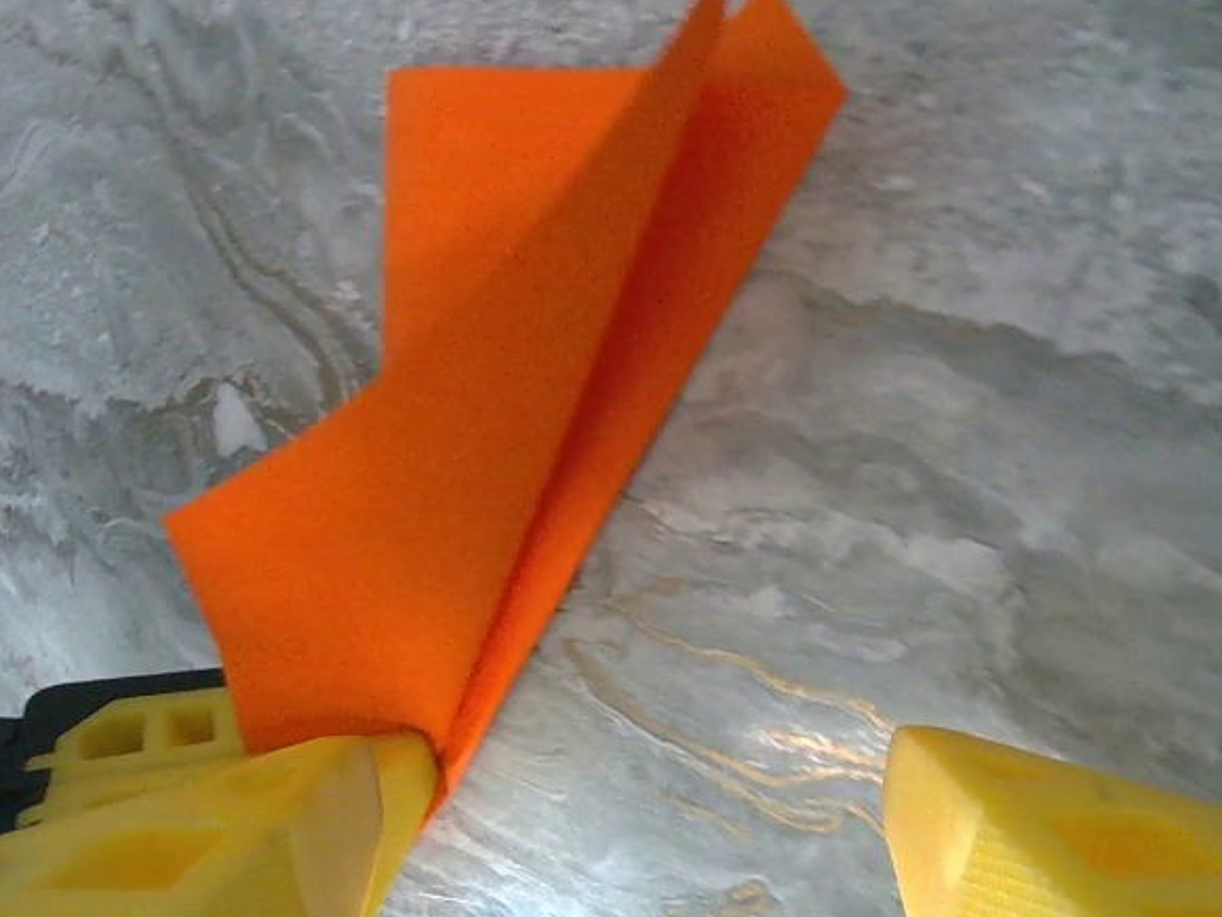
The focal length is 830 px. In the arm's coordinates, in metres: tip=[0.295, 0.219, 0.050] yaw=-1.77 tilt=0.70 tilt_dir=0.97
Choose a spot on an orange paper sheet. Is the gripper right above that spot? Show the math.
Orange paper sheet: at (517, 159)
Where the gripper would land: (776, 665)
Offset right in the picture ≈ -0.044 m
Offset up in the picture ≈ 0.075 m
Picture right, in the arm's axes = (cos(yaw), sin(yaw)) = (cos(-1.77), sin(-1.77)) = (-0.198, -0.980)
Picture up, in the arm's axes = (-sin(yaw), cos(yaw)) = (0.980, -0.198)
Move = offset right × picture right + offset up × picture up = -0.044 × (-0.198, -0.980) + 0.075 × (0.980, -0.198) = (0.082, 0.028) m
New position = tip + move = (0.295, 0.219) + (0.082, 0.028) = (0.377, 0.247) m
Distance to move = √(0.082² + 0.028²) = 0.087 m
Lined up (within 0.02 m)? 0.087 ≥ 0.02, so no
